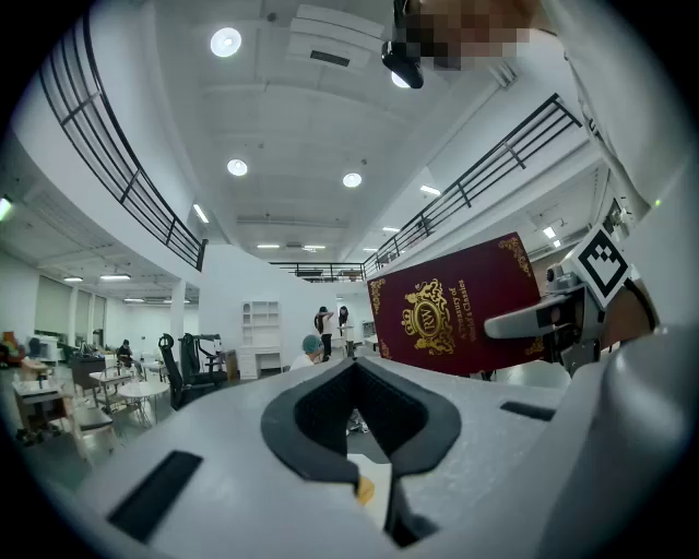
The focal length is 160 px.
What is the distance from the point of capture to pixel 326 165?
15.552 ft

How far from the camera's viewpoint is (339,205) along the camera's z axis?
674.2 cm

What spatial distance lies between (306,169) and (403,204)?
4180 mm

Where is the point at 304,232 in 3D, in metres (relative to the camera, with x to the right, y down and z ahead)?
(-2.387, -2.385, 8.273)

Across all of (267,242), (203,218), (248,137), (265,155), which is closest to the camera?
(248,137)

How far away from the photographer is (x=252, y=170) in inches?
173.83

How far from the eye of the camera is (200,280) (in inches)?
146.99

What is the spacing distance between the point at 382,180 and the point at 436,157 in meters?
2.288

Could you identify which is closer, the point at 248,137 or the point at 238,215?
the point at 248,137

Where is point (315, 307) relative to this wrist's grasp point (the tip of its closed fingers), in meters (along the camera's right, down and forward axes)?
(-1.035, 0.826, 4.645)

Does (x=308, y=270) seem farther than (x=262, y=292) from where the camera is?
Yes

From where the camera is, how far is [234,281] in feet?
13.455

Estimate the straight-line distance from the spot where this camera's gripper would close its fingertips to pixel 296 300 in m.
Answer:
4.772

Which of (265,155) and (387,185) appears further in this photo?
(387,185)

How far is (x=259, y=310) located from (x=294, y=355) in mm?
1535

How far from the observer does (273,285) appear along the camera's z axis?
446.6 cm

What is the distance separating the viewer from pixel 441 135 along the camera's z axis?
325.2 centimetres

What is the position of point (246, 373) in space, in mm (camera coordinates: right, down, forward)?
(-2447, 2283, 3196)

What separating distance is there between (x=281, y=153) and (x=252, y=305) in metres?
4.530

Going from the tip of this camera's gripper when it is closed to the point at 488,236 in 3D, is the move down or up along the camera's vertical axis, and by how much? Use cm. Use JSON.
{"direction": "up", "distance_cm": 86.4}

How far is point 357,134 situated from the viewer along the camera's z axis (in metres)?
3.796

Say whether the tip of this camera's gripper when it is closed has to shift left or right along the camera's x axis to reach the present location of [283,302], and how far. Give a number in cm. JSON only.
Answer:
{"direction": "left", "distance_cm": 187.4}

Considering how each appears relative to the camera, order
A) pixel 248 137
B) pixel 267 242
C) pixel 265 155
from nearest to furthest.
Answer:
pixel 248 137, pixel 265 155, pixel 267 242

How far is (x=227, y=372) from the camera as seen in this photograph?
2.955m

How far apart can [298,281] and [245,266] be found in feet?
5.372

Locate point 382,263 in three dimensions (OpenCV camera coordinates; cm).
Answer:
(133.4, -56.7, 660.0)

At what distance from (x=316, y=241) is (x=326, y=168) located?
15.867ft
